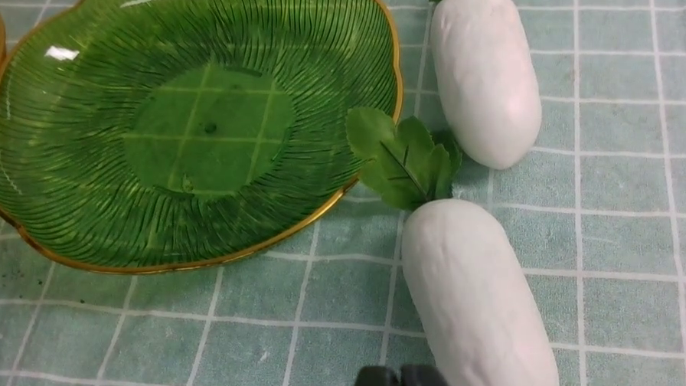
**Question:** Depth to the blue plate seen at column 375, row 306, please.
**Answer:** I don't see any blue plate in this image.

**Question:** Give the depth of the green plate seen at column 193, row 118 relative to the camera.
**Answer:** I'd estimate 44.9 centimetres.

